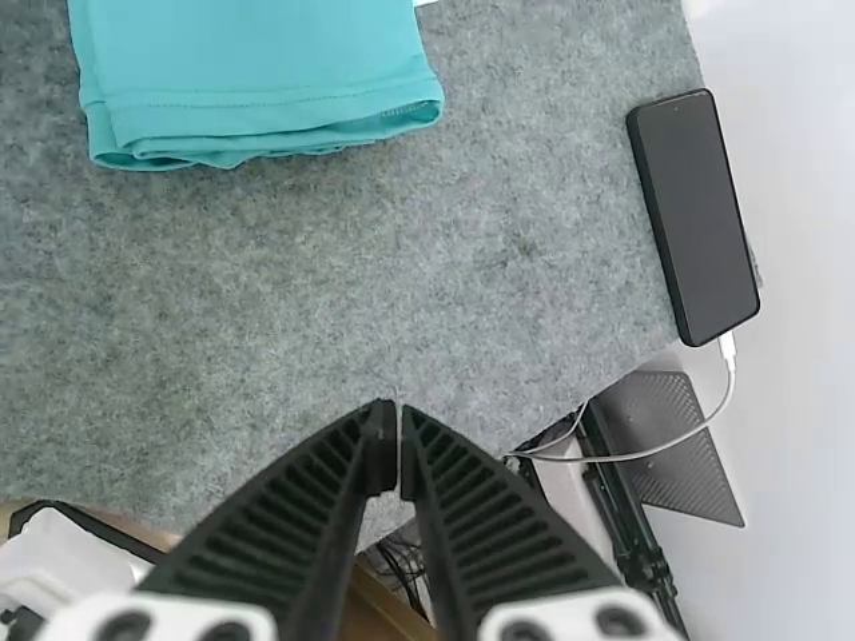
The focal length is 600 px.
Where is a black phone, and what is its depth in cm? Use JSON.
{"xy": [695, 212], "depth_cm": 41.3}
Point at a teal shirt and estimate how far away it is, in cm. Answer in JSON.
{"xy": [246, 66], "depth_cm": 24.0}
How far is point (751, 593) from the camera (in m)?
1.069
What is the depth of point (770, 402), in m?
0.865
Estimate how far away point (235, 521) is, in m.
0.090
